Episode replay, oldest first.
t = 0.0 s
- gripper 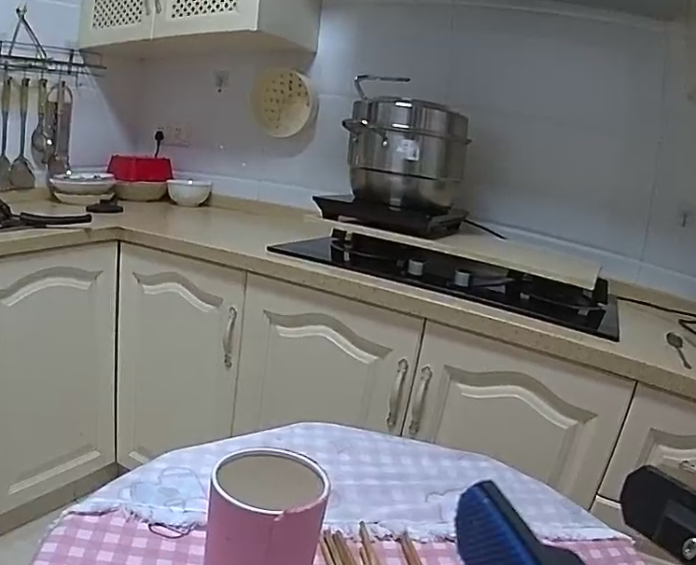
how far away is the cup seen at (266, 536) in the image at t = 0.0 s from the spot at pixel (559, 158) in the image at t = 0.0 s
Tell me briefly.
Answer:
Straight line: 1.35m.
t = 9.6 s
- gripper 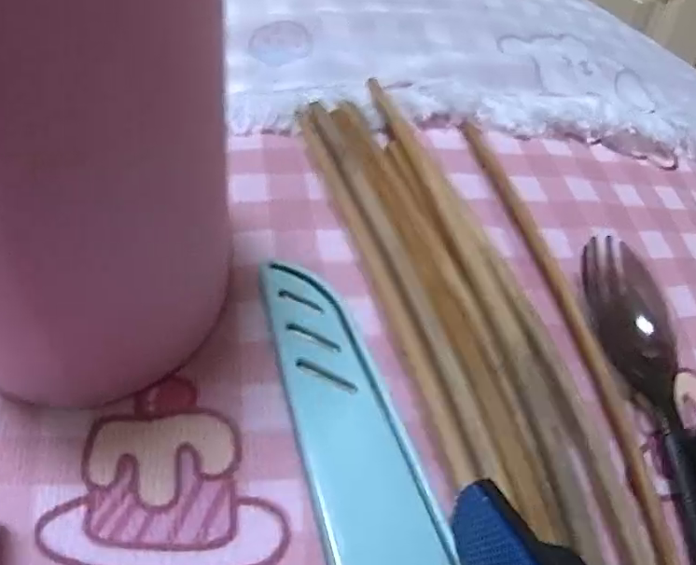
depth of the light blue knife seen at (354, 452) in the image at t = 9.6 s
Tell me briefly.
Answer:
Somewhere near 0.12m.
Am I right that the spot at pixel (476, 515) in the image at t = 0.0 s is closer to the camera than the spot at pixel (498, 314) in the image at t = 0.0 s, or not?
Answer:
yes
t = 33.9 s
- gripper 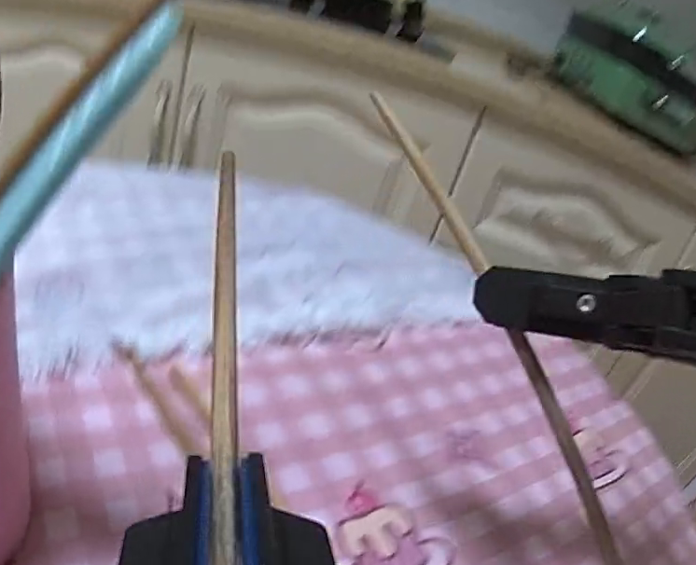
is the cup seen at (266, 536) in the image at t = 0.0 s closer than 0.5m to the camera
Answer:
yes
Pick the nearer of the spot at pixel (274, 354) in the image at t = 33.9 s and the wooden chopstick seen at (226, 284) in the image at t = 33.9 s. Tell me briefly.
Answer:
Going with the wooden chopstick seen at (226, 284) in the image at t = 33.9 s.
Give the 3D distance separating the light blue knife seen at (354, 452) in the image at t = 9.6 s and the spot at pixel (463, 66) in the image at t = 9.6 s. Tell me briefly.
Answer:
About 0.18m, straight-line.
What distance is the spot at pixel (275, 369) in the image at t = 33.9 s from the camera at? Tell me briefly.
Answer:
Roughly 0.28m from the viewpoint.
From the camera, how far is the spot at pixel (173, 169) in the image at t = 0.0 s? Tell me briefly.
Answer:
The depth is 2.01m.
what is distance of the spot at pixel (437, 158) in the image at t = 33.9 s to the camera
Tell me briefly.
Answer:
I'd say 0.79m.
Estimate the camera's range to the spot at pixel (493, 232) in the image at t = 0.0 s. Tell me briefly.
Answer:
It's roughly 1.55m from the lens.
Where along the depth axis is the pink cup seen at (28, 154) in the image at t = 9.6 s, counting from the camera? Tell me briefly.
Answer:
0.07m, roughly.
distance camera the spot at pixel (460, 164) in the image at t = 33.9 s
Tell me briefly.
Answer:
I'd estimate 0.79m.
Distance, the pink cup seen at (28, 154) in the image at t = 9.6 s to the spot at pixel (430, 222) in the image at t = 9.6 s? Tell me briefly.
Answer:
Best guess: 0.13m.
